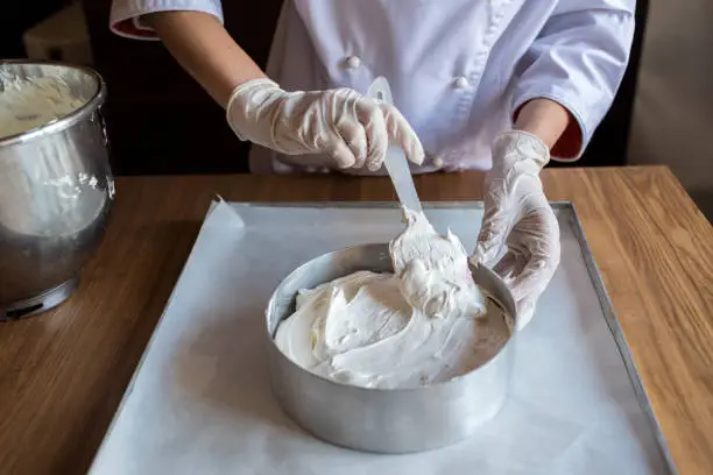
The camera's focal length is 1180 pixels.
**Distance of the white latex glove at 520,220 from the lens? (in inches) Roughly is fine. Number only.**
46

